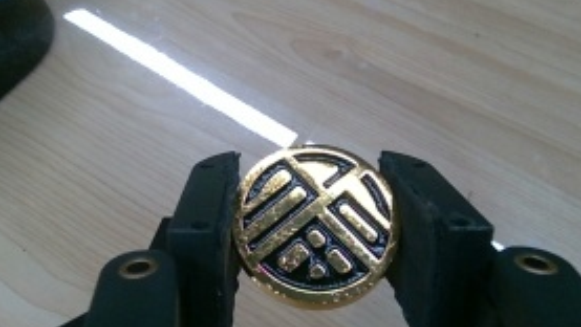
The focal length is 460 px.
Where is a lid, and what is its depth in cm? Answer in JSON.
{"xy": [315, 227], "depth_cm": 8.6}
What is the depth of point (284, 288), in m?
0.082
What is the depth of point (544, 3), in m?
0.250
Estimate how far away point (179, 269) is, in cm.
7.2
